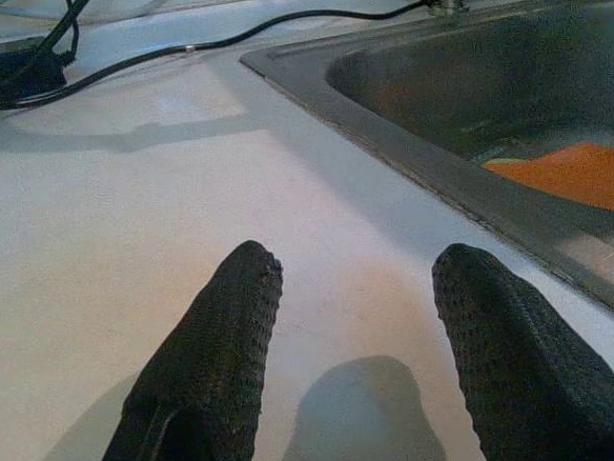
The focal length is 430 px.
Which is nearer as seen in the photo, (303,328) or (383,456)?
(383,456)

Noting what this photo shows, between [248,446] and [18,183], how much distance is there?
0.212 meters

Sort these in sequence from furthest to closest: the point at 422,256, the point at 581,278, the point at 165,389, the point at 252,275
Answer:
the point at 422,256, the point at 581,278, the point at 252,275, the point at 165,389

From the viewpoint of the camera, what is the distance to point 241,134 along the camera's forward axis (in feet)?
0.817

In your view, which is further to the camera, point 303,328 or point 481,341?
point 303,328

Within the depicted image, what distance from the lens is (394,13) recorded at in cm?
46.8

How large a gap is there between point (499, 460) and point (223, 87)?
1.014 feet

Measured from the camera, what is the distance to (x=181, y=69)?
36.9cm

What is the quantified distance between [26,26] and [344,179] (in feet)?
1.066

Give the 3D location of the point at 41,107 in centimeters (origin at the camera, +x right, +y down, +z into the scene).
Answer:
(-19.6, -9.1, 31.9)

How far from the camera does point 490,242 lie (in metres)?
0.145

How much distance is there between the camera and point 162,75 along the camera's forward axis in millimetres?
363

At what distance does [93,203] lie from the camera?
198 mm

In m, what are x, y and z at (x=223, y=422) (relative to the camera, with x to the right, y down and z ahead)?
(-0.012, 0.028, 0.062)

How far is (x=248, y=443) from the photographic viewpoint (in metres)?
0.075

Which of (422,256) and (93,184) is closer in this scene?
(422,256)

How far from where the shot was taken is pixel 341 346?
12.1 cm

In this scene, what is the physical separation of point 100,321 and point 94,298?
0.012 meters

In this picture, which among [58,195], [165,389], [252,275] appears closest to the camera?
[165,389]

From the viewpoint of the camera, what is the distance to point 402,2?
0.475 metres

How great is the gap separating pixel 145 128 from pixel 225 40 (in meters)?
0.194

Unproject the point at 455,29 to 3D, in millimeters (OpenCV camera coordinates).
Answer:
(147, -198, 415)

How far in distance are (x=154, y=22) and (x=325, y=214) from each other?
1.062 ft
